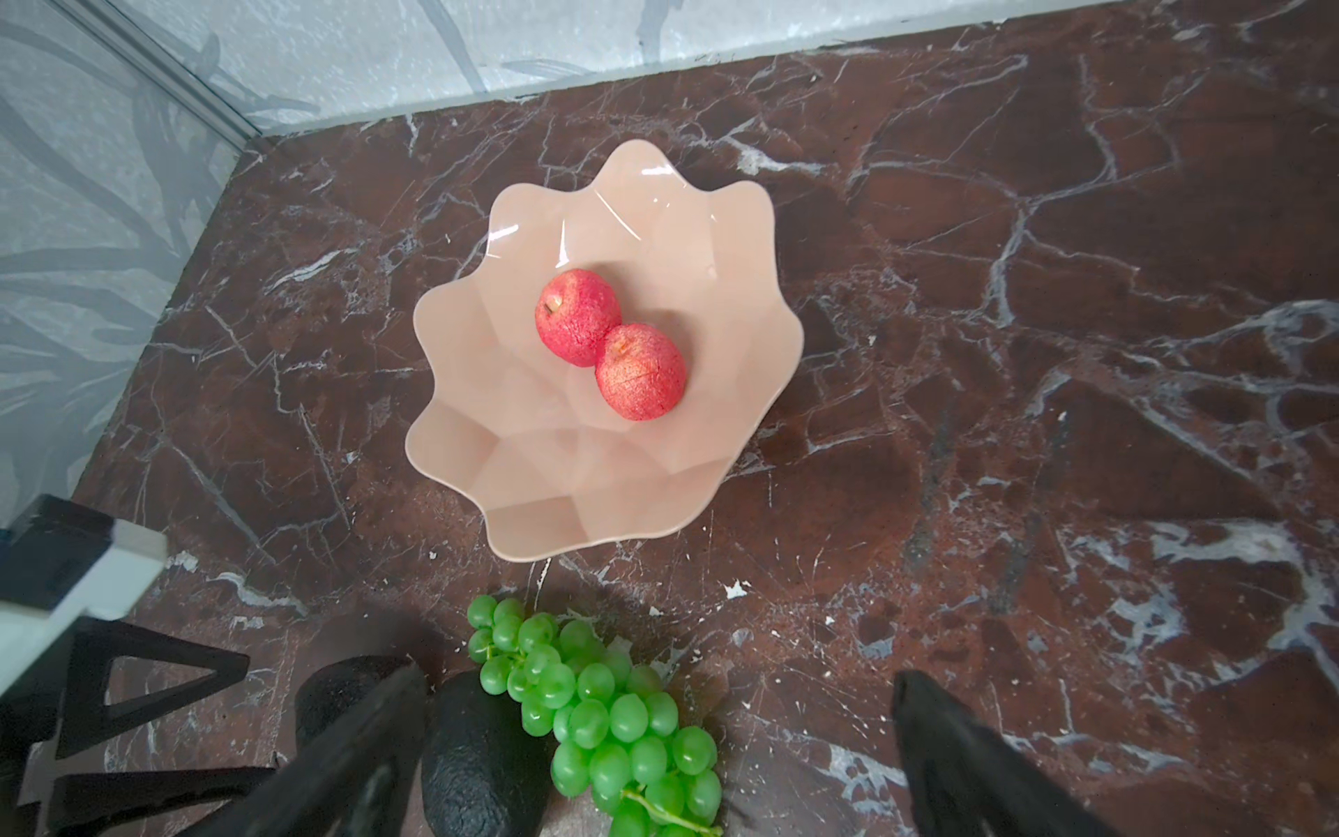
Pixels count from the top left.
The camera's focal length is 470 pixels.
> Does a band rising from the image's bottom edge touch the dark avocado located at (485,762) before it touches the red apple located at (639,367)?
yes
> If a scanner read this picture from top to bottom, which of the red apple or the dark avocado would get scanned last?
the dark avocado
